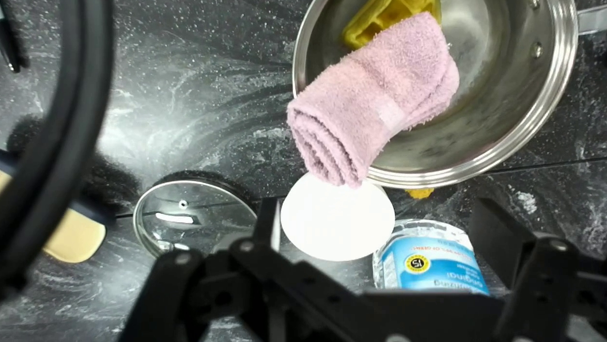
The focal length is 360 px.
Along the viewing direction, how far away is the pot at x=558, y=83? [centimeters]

Maybe 23.0 cm.

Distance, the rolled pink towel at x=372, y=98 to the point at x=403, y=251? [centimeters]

Estimated: 20.6 cm.

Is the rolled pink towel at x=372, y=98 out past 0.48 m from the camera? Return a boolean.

False

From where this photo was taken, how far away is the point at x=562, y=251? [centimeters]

Around 11.1 cm.

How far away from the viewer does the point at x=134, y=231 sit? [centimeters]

That's 47.5 cm.

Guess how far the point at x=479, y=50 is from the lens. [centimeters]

Depth: 30.9 cm.

